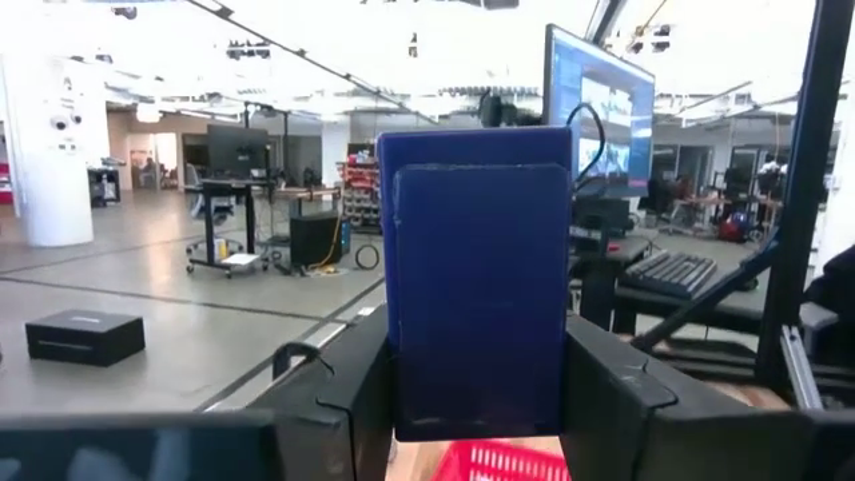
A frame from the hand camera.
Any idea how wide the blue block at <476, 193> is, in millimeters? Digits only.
34
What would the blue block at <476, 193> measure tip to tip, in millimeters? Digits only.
60
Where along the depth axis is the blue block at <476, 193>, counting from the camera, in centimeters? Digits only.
7.8
